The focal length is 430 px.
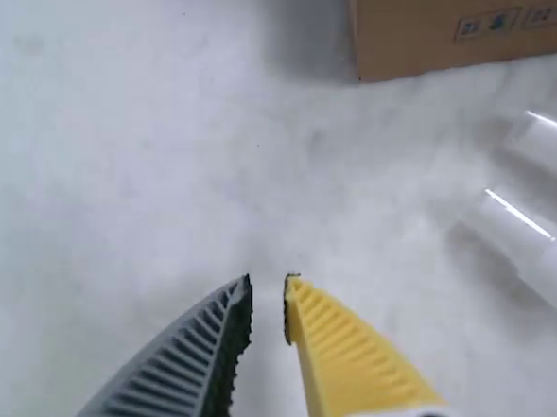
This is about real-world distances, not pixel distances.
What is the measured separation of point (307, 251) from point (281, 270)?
1.5cm

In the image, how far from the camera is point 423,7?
0.17 m

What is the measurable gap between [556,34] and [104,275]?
0.777 feet

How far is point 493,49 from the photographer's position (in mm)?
191

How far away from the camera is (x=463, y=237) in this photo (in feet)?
0.59

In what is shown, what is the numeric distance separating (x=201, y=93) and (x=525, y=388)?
20.4 centimetres

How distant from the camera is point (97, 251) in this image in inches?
8.78

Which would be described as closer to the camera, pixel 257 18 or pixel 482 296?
pixel 482 296

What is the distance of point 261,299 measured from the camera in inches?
7.62

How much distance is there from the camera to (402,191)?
0.636 feet

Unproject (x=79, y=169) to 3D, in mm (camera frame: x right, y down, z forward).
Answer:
(-111, -22, 242)

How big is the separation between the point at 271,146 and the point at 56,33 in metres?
0.17

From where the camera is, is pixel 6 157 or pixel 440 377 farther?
pixel 6 157

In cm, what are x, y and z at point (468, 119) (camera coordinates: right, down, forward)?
(8.7, -4.1, 19.6)

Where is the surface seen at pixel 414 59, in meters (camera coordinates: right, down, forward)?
(0.062, -0.068, 0.195)

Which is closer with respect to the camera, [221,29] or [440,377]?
[440,377]

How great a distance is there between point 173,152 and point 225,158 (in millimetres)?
30

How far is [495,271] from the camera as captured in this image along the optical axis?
175 mm

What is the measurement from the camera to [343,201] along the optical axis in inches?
7.83

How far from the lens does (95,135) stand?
0.25 m

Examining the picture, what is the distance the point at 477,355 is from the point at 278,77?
6.37 inches
